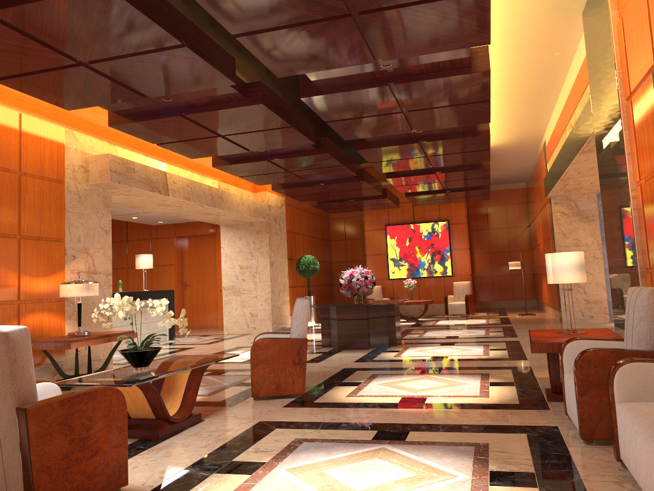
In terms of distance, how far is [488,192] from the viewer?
49.2 ft

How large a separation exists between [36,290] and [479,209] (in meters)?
15.2

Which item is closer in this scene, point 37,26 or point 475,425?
point 475,425

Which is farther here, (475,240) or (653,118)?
(475,240)

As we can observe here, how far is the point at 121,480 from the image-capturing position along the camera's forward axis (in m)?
3.10

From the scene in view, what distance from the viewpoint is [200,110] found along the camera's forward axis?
7.02 meters

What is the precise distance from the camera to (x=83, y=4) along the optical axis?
4.28 metres

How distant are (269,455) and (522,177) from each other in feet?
53.1

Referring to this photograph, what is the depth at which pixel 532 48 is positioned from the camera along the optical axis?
25.7ft

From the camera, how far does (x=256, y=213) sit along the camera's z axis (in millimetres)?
13480

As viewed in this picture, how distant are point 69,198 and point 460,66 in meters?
5.54

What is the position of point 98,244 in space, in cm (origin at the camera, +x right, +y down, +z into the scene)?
(-342, 32, 845)

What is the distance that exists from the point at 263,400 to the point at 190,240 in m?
11.6

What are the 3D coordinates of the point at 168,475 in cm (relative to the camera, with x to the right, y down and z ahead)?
(-95, 152, 339)

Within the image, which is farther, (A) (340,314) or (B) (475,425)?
(A) (340,314)

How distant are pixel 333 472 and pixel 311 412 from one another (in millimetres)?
1603

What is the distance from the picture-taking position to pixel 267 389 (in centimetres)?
550

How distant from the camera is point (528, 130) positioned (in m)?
12.3

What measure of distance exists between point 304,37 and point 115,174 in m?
4.57

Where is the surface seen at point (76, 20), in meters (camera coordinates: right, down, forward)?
(-2.00, -1.61, 4.51)

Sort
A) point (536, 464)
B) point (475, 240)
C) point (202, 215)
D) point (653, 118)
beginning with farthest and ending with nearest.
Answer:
point (475, 240) → point (202, 215) → point (653, 118) → point (536, 464)

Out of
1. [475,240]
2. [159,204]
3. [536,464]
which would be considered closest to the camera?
[536,464]

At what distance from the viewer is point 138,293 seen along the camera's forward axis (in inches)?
466
